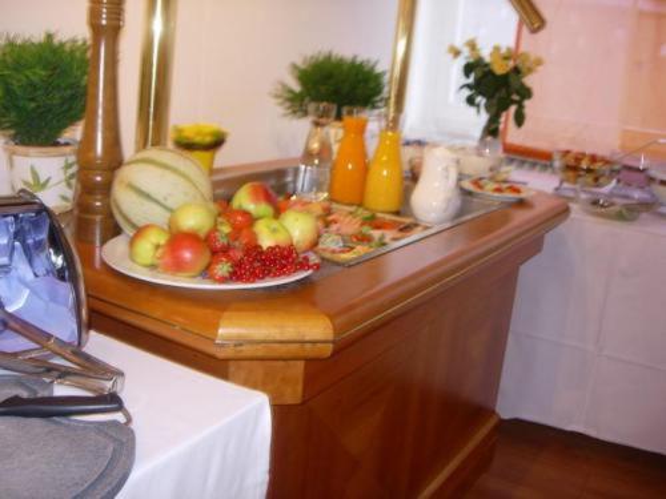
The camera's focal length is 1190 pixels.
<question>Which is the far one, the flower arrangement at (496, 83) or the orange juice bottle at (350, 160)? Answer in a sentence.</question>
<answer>In this photo, of the flower arrangement at (496, 83) and the orange juice bottle at (350, 160), the more distant one is the flower arrangement.</answer>
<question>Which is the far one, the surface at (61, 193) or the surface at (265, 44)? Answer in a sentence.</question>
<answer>In this photo, of the surface at (61, 193) and the surface at (265, 44), the more distant one is the surface at (265, 44).</answer>
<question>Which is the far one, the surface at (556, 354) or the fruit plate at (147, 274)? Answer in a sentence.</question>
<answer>In this photo, of the surface at (556, 354) and the fruit plate at (147, 274), the more distant one is the surface at (556, 354).</answer>
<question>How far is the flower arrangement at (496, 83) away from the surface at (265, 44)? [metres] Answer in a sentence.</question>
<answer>The flower arrangement at (496, 83) and the surface at (265, 44) sit about 0.71 metres from each other.</answer>
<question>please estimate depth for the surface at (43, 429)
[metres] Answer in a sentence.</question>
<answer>The depth of the surface at (43, 429) is 1.67 metres.</answer>
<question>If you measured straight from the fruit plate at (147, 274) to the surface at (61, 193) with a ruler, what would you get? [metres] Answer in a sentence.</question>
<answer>distance from the fruit plate at (147, 274) to the surface at (61, 193) is roughly 0.29 metres</answer>
